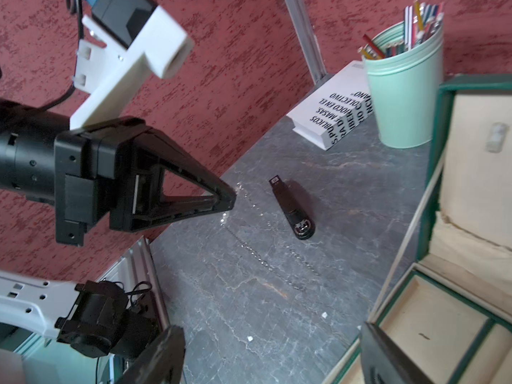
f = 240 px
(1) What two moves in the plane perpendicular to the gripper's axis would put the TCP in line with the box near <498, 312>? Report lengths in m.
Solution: right by 0.192 metres, down by 0.080 metres
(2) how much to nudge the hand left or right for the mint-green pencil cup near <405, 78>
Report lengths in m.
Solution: right by 0.194 metres
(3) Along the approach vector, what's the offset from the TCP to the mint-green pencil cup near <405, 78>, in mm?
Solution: 323 millimetres
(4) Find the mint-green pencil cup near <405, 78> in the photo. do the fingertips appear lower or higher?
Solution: lower
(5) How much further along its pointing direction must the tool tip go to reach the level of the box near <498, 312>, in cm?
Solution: 8.1 centimetres
